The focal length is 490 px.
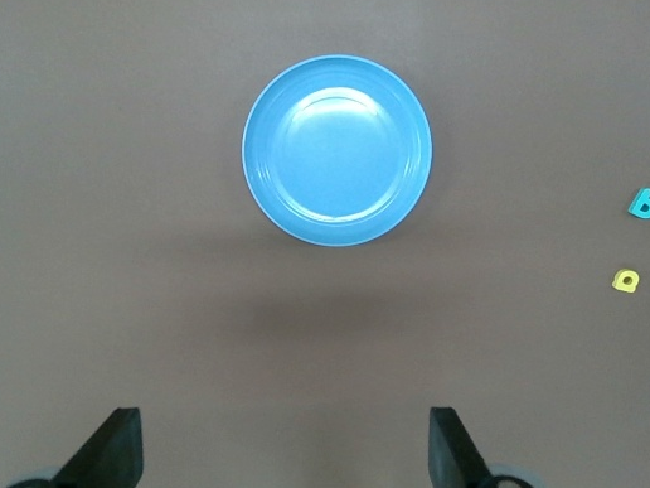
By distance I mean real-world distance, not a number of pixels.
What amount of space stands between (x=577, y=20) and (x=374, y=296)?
36.2 centimetres

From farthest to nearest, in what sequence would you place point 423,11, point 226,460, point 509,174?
point 226,460 > point 509,174 > point 423,11

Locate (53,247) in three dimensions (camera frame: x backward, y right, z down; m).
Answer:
(-0.555, -0.313, 0.004)

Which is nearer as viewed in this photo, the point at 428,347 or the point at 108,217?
the point at 108,217

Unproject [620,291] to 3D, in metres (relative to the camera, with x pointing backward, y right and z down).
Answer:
(-0.570, 0.343, 0.056)

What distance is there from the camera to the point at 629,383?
1.961ft

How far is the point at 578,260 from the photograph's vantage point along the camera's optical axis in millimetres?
560

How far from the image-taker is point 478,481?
11.8cm

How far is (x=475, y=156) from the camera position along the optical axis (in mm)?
532

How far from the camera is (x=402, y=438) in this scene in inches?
24.19

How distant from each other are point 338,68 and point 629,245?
38.3 centimetres

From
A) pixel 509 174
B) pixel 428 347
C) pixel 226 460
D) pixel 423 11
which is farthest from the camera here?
pixel 226 460

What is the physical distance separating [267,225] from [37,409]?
1.236 ft

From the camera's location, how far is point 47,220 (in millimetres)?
547

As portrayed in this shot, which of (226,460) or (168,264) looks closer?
(168,264)

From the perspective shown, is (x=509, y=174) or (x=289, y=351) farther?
(x=289, y=351)

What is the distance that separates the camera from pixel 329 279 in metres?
0.564

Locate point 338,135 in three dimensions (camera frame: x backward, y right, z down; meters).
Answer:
(-0.522, 0.014, -0.116)

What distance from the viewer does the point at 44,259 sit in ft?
1.830

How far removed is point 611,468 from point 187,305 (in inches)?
22.41

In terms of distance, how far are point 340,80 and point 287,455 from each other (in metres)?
0.458

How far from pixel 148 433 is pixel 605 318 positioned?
0.573 meters

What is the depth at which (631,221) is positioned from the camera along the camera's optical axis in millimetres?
550
